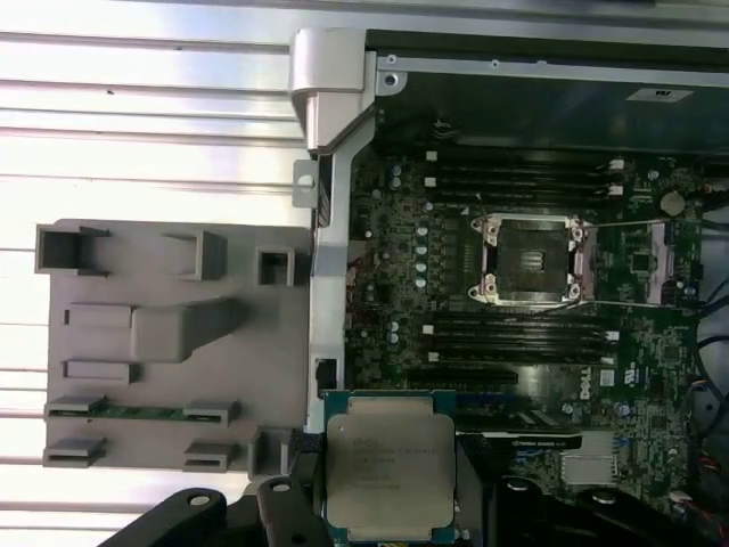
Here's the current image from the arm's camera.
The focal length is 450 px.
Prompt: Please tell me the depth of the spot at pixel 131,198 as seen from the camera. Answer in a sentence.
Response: Its depth is about 37.8 cm.

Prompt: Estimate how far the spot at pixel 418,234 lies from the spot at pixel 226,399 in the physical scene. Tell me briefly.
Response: Estimated: 21.0 cm.

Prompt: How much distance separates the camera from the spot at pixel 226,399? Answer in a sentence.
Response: The camera is 37.6 cm from the spot at pixel 226,399.

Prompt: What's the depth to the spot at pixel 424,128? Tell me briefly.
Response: Approximately 33.4 cm.

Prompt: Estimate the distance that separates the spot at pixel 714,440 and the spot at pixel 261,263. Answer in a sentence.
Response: They're about 40.6 cm apart.

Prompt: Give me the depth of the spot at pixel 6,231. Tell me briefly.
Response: Approximately 37.7 cm.

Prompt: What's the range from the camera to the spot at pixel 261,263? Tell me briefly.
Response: 34.2 cm, roughly.

